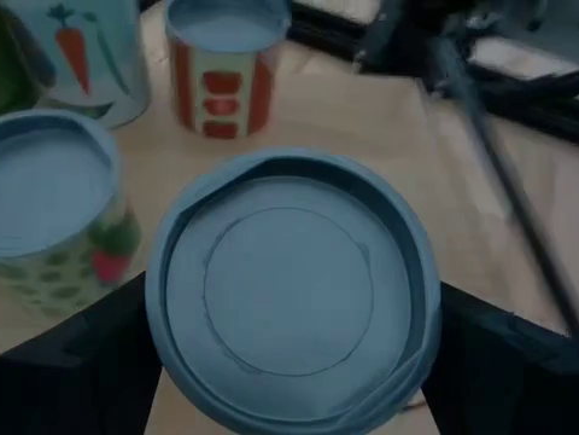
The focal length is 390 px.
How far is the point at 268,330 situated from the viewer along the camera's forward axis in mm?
89

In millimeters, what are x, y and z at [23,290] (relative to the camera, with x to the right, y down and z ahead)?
(-97, 27, 134)

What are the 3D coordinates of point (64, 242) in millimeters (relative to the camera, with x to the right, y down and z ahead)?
(-74, 8, 121)

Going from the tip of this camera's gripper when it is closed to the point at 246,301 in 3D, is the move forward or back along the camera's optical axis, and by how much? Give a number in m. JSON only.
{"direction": "back", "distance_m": 0.019}

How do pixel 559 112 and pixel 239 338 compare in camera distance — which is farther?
pixel 559 112

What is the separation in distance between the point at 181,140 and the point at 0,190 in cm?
10.9

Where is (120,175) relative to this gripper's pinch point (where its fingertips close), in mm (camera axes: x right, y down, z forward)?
(-62, -35, 28)

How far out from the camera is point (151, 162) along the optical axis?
8.37 inches

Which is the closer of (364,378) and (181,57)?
(364,378)

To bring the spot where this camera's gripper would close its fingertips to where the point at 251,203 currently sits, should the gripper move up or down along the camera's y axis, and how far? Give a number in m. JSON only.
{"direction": "up", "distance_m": 0.024}

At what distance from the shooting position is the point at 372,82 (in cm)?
28.2

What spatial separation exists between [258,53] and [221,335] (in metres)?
0.150

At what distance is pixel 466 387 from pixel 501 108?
508mm

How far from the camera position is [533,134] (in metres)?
0.516

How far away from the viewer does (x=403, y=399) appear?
0.084 metres

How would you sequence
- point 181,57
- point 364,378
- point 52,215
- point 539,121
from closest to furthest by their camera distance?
1. point 364,378
2. point 52,215
3. point 181,57
4. point 539,121

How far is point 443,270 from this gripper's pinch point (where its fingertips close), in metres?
0.121

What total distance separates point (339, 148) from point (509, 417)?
7.44 inches

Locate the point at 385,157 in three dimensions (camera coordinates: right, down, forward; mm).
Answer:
(57, -36, 242)

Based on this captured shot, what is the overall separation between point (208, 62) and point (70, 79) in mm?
72

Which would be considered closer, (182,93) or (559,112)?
(182,93)

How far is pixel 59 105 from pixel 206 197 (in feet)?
0.541

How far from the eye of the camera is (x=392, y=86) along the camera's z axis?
0.928 ft

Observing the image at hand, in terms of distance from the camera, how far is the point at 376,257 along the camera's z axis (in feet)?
0.319

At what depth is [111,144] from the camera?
14.3cm

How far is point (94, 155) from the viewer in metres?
0.145

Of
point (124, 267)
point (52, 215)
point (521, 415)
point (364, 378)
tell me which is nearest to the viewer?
point (521, 415)
